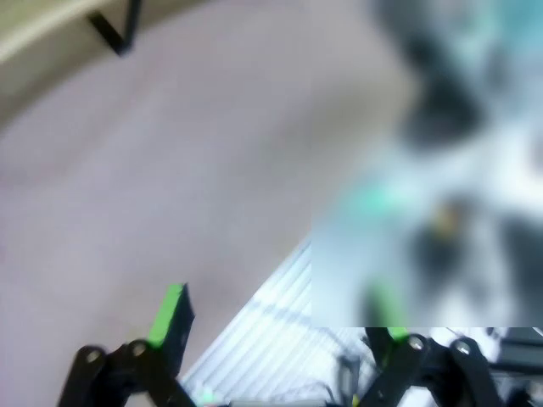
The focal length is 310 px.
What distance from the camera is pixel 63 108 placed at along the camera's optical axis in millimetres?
346

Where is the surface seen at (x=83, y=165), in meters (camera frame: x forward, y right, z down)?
(0.356, -0.251, -0.057)

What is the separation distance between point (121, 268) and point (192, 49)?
35.6cm

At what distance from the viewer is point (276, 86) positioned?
1.701 ft

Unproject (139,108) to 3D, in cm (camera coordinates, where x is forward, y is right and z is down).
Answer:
(40.1, -19.0, -14.4)

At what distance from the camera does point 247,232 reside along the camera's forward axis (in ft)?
1.516

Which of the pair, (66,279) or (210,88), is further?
(210,88)

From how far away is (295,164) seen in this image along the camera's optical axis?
1.702 ft

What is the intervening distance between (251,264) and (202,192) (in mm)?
130

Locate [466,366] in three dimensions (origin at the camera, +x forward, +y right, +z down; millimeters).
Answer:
(75, 62, 50)

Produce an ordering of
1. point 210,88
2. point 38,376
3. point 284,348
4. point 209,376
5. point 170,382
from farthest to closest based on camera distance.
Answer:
point 284,348 → point 209,376 → point 210,88 → point 38,376 → point 170,382

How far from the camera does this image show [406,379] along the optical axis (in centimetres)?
7.4

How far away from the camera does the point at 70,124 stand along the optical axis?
350 millimetres

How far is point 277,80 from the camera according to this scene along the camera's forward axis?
52.2 centimetres

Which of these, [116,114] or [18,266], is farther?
[116,114]

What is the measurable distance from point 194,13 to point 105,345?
1.789ft

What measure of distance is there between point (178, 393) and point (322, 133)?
0.533 meters

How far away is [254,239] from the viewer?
467mm

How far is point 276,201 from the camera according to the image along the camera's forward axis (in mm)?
492

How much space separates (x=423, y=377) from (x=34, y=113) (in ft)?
1.607

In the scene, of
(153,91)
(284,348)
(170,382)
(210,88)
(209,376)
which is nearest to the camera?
(170,382)

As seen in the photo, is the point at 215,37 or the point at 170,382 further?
the point at 215,37

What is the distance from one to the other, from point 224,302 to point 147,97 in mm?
321
